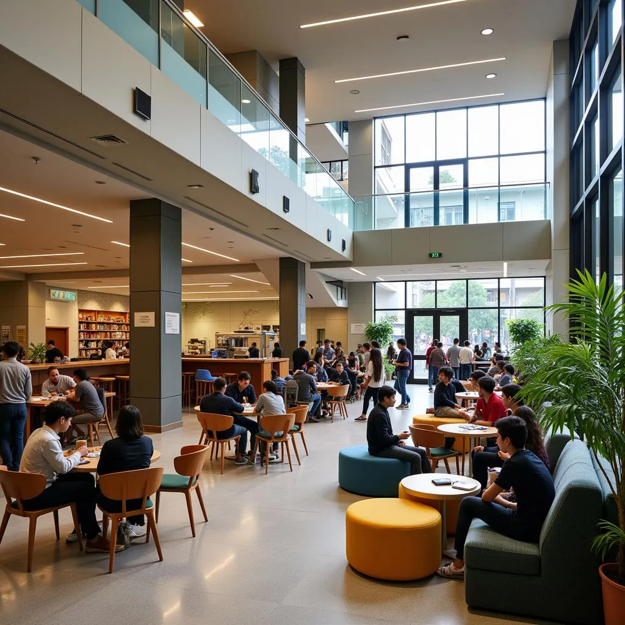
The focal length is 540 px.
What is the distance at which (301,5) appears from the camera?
9.71 m

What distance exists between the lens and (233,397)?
809 cm

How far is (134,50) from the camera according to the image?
222 inches

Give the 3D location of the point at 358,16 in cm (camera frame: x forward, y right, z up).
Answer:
(1003, 86, 552)

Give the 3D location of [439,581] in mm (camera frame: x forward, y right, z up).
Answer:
(3830, 900, -1911)

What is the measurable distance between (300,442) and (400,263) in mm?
7622

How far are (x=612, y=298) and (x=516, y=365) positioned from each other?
20.8 ft

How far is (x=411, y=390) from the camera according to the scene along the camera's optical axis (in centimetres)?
1678

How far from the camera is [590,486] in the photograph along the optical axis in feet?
10.3

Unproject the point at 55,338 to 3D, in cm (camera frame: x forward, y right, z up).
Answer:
(2014, -959, -97)

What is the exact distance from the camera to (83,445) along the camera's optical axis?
15.5 feet

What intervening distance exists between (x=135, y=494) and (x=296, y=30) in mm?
9683

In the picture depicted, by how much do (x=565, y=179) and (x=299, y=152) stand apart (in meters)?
5.63

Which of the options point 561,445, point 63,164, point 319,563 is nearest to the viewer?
point 319,563

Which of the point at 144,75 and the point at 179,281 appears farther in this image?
the point at 179,281

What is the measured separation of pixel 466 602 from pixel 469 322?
16109 millimetres

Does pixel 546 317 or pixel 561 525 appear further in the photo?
pixel 546 317

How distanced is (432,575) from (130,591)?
2112 mm

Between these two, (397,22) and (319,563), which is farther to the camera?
(397,22)

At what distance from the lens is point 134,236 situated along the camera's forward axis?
29.3ft

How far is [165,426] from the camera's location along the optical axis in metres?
8.88

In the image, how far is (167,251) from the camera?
353 inches

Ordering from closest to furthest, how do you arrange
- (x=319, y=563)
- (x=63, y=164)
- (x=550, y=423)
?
(x=550, y=423)
(x=319, y=563)
(x=63, y=164)
